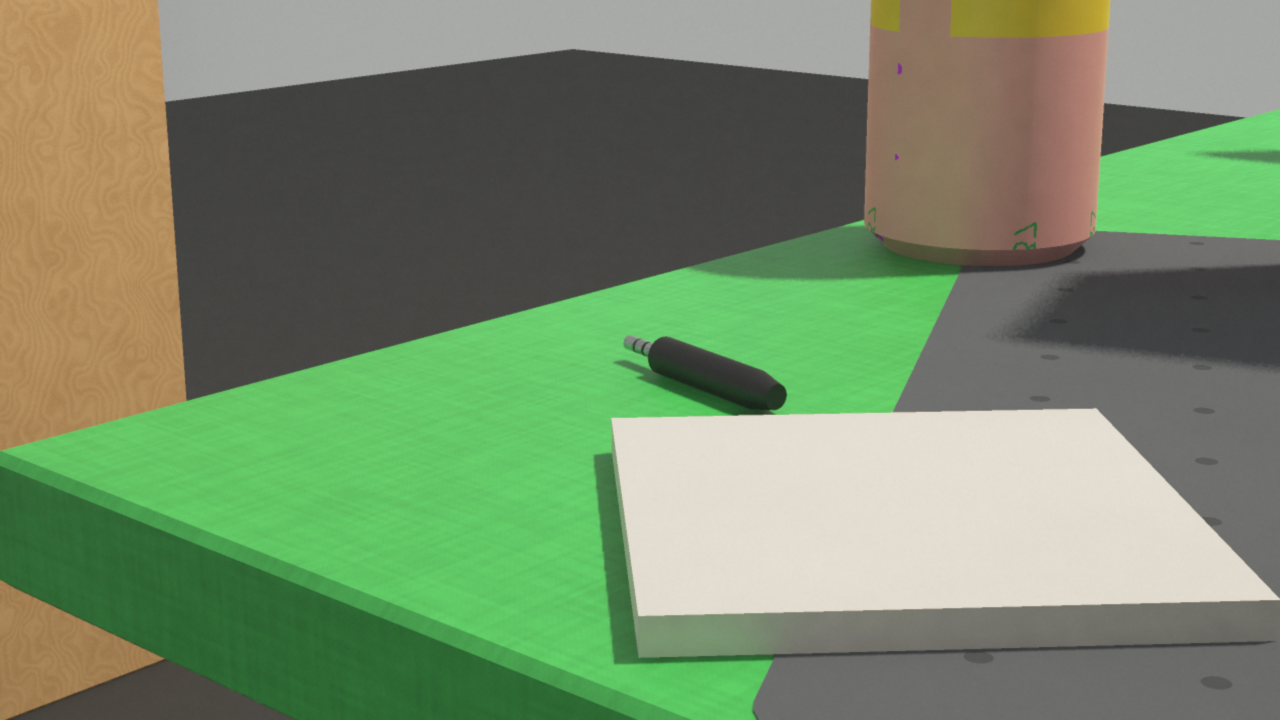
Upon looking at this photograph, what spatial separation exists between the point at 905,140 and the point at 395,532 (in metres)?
0.24

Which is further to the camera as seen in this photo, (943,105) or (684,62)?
(684,62)

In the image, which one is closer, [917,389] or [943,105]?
[917,389]

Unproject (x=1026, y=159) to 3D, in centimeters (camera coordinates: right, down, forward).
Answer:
(10.6, -5.5, 52.1)

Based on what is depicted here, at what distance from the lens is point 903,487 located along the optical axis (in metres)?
0.34

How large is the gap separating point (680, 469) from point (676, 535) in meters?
0.03

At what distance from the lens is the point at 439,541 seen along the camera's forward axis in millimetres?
333

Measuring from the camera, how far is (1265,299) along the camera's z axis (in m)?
0.50

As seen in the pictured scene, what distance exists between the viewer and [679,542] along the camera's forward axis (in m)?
0.31

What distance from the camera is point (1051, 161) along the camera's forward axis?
20.59 inches

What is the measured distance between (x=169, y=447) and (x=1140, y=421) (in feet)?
0.66

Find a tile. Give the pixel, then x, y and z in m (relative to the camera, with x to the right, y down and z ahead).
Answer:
(915, 537), at (0.046, 0.029, 0.314)

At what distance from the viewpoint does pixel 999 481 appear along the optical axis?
0.34 m

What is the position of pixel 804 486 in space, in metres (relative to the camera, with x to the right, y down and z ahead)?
(0.029, 0.023, 0.338)

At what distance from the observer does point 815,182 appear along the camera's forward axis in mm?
4225

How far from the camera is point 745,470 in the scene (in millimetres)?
346

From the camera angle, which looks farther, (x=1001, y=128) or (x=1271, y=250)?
(x=1271, y=250)

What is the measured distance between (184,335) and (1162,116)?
3.10 metres
